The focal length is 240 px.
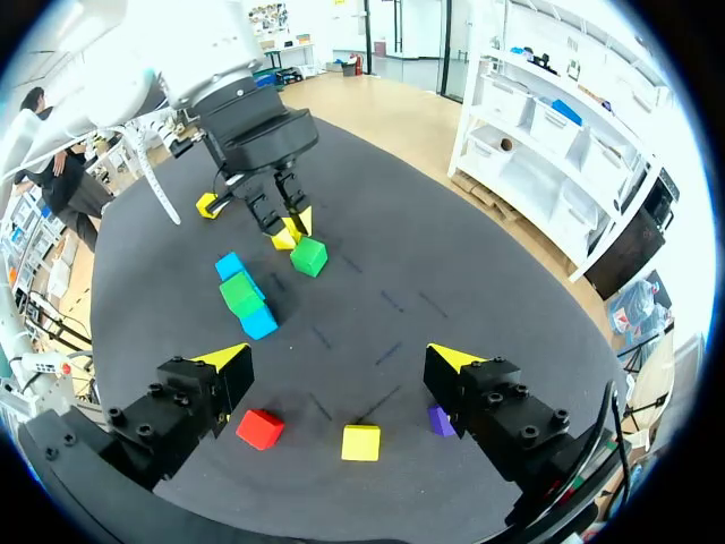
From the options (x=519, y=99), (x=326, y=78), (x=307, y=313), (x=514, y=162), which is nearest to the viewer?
(x=307, y=313)

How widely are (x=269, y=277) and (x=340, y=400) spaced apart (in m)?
0.168

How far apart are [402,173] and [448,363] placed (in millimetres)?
361

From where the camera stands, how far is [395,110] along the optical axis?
2.209 m

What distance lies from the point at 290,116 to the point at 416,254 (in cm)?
21.5

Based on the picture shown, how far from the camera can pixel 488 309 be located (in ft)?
0.803

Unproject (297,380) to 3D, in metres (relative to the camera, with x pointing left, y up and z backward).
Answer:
(0.049, -0.118, -0.218)

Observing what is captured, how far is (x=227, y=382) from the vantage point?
76 mm

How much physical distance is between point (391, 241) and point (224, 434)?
1.006ft

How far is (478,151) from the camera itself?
3.940 ft

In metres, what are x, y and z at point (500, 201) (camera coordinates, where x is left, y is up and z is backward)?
(-1.009, 0.409, -1.298)

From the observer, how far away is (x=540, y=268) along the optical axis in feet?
0.879

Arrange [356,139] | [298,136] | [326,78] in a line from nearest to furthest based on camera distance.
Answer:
[298,136], [356,139], [326,78]

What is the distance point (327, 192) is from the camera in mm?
365

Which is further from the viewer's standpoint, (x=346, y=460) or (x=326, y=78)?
(x=326, y=78)

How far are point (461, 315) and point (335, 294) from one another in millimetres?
146

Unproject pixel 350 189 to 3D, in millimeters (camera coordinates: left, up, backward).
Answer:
(-7, 116, -365)

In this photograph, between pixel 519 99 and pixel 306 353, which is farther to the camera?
pixel 519 99

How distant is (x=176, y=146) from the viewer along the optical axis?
14.8cm

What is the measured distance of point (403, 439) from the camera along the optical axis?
179 millimetres

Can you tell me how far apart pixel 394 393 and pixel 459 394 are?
0.158 m

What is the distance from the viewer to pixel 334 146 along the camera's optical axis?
0.443m

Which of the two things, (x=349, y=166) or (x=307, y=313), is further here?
(x=349, y=166)
